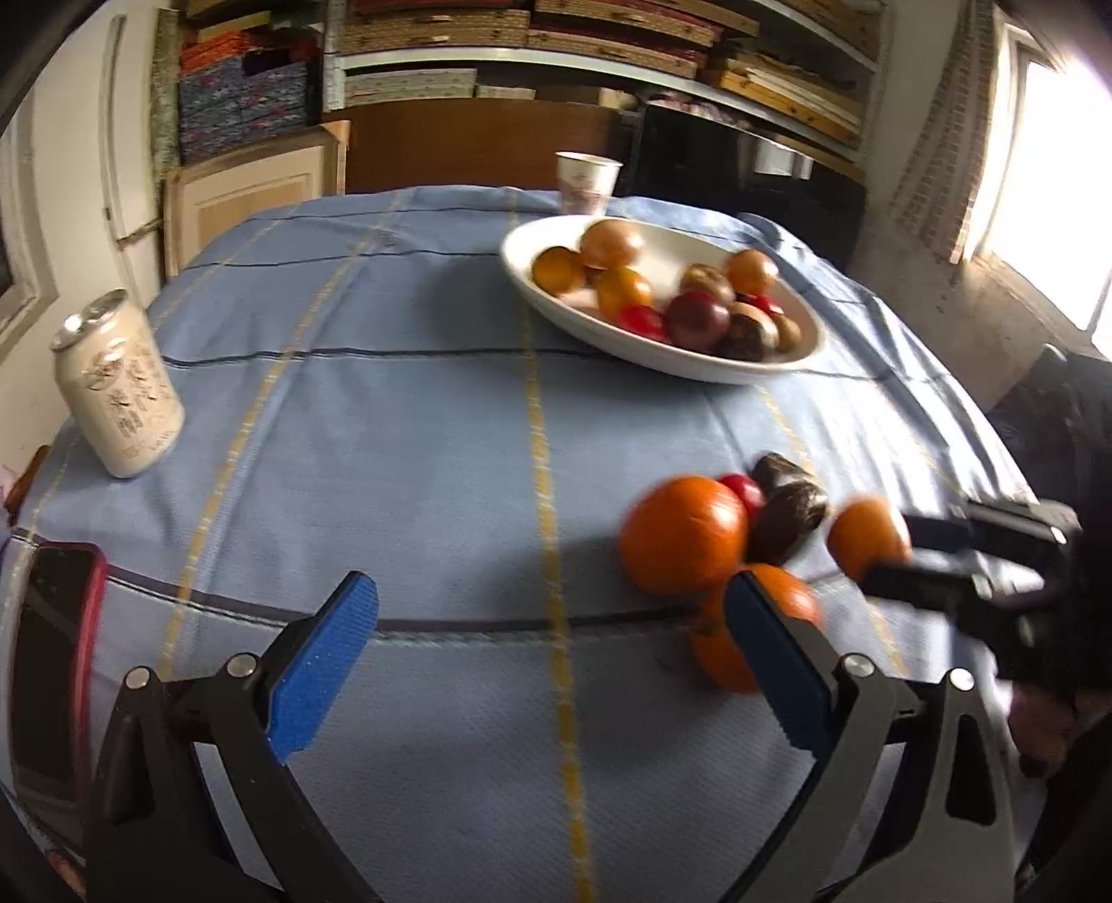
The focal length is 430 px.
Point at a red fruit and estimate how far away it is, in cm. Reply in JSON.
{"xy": [643, 321], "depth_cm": 23.9}
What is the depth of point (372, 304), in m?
0.280
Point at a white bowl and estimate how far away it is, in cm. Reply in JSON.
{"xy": [666, 255], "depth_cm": 38.4}
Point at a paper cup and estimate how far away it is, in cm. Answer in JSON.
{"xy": [584, 177], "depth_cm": 42.1}
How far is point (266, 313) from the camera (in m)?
0.263
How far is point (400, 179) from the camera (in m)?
1.022
